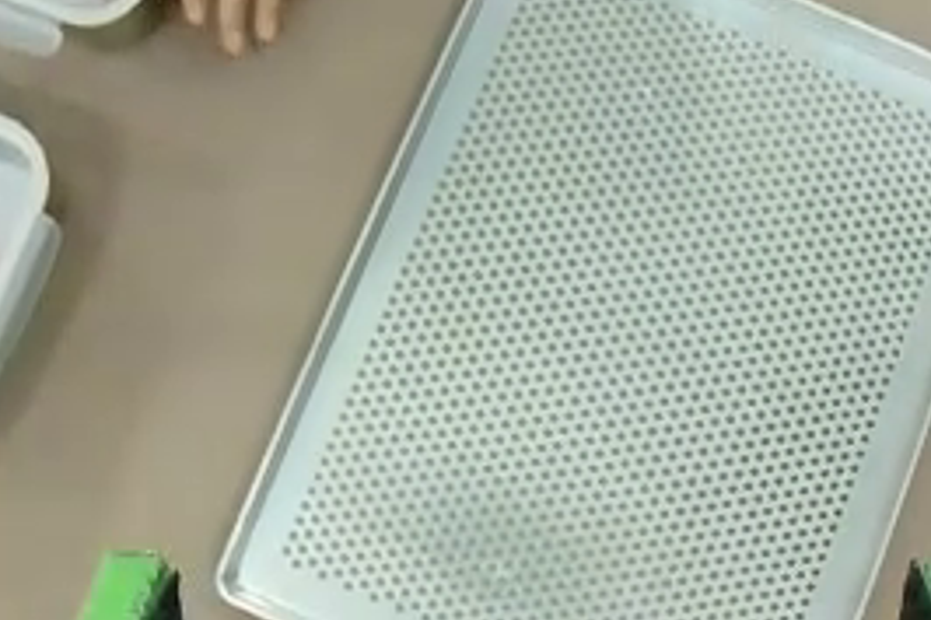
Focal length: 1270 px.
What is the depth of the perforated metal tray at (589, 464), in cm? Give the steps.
Real size ≈ 30.8 cm
Edge pixels: (364, 238), (913, 469)
Size in the image = sqrt((913 - 364)^2 + (469 - 238)^2) = 596 px
Distance from the camera = focal length * real size / size in the image = 1270 * 30.8 / 596 = 65.6 cm
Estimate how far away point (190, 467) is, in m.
0.62
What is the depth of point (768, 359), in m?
0.64
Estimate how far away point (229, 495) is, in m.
0.62
